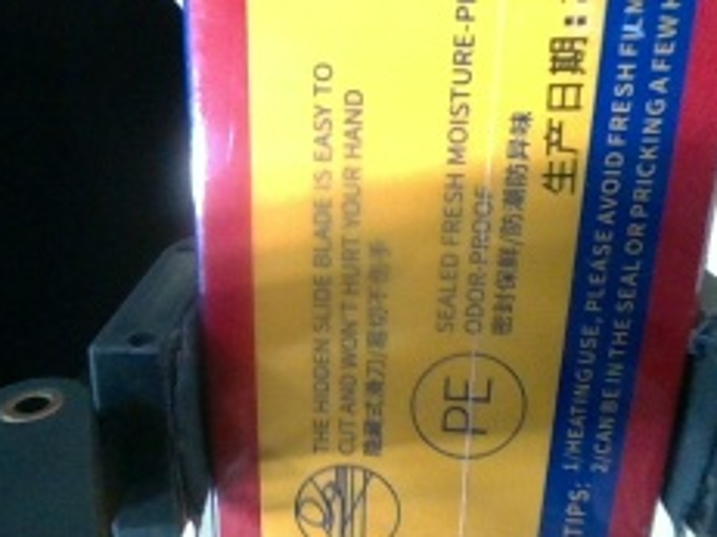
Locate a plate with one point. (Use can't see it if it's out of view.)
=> can't see it
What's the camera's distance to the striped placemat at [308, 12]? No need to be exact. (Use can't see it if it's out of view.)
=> can't see it
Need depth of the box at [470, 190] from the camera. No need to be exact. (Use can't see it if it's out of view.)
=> Around 6 cm
